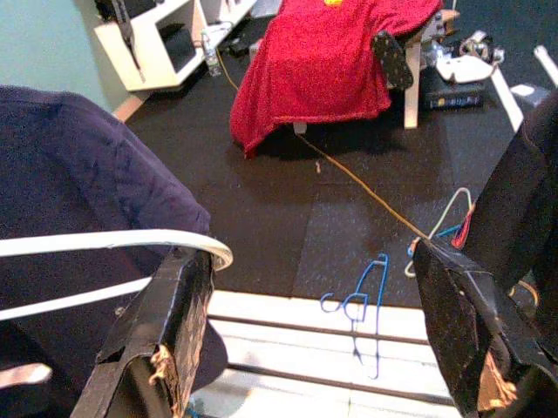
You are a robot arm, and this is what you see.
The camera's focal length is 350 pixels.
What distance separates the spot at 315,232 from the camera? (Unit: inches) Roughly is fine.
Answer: Approximately 42 in.
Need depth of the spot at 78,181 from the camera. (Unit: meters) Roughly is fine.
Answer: I'd say 0.33 m.
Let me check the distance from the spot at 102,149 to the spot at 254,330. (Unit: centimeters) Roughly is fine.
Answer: My estimate is 70 cm.
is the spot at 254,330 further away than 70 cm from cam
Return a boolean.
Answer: true
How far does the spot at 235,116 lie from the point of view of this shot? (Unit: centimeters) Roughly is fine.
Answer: Somewhere near 132 cm.
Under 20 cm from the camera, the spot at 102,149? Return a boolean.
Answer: false
